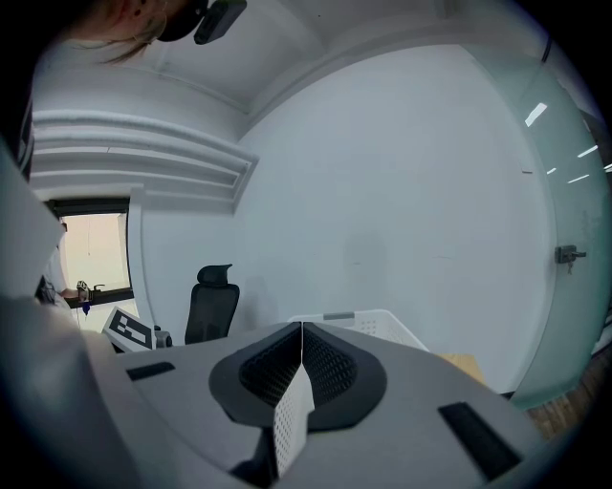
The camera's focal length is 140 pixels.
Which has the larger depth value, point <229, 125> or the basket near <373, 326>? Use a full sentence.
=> Measured from the camera, the farther of point <229, 125> and the basket near <373, 326> is point <229, 125>.
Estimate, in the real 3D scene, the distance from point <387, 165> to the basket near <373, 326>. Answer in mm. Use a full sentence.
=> In the real scene, point <387, 165> and the basket near <373, 326> are separated by 747 millimetres, point to point.
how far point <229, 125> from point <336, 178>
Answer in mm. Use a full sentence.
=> The vector from point <229, 125> to point <336, 178> has a length of 1569 millimetres.
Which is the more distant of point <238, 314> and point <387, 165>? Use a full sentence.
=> Of the pair point <238, 314> and point <387, 165>, the one farther out is point <238, 314>.
